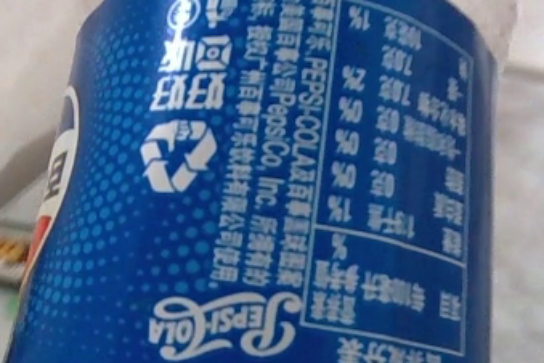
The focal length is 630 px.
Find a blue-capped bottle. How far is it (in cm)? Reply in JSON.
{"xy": [257, 291], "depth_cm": 5.8}
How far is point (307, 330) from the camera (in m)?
0.06
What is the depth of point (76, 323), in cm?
6.2
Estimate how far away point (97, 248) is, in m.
0.06
